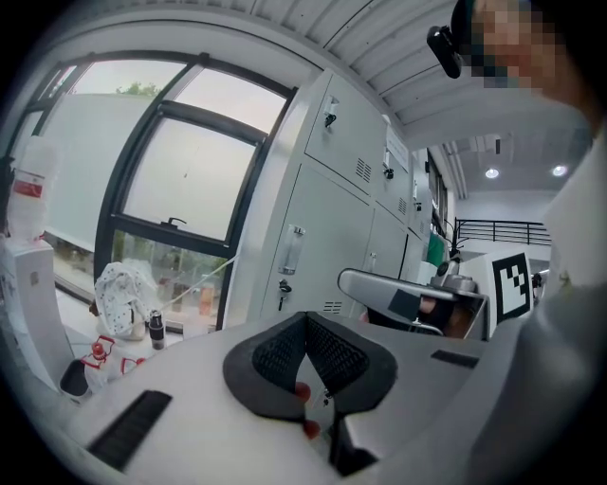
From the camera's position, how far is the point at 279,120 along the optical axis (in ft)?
3.090

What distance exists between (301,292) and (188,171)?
0.995 meters

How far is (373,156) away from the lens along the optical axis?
0.439 metres

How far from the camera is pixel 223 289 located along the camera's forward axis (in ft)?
2.707

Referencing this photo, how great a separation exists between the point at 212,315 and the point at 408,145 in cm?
255.9

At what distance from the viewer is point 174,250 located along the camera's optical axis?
0.738 m

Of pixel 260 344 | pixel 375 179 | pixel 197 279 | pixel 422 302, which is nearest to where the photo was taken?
pixel 260 344

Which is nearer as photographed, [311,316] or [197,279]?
[311,316]

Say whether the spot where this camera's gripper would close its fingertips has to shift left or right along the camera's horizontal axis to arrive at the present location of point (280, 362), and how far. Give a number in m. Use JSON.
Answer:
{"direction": "left", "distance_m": 0.023}

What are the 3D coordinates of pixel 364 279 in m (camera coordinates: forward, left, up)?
(0.121, -0.054, -0.035)

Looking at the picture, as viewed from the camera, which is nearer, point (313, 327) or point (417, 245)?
point (313, 327)

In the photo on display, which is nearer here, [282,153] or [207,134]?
[282,153]

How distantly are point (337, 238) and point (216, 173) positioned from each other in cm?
89.4

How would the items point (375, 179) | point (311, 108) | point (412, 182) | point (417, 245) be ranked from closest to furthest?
point (311, 108)
point (375, 179)
point (412, 182)
point (417, 245)

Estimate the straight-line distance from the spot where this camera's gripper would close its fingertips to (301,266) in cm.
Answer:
21.6

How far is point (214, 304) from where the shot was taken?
33.47 inches

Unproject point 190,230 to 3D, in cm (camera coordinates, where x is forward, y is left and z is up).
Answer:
(75.0, 71.3, 6.4)

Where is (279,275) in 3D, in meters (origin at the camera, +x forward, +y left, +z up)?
(0.301, 0.055, -0.074)

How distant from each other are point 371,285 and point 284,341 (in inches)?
3.34

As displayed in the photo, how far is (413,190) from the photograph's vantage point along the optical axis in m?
0.614

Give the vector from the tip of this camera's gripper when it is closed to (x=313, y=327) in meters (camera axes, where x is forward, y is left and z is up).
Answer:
(-0.015, 0.002, -0.010)

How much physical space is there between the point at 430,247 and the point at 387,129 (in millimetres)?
1367

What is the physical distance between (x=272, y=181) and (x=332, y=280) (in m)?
0.315

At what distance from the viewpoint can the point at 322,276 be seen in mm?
358

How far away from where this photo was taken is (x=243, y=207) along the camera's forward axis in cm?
87.5

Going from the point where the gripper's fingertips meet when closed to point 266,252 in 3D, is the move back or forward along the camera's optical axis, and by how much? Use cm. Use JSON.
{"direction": "forward", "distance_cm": 17.5}

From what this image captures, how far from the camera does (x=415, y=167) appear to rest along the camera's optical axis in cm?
63.9
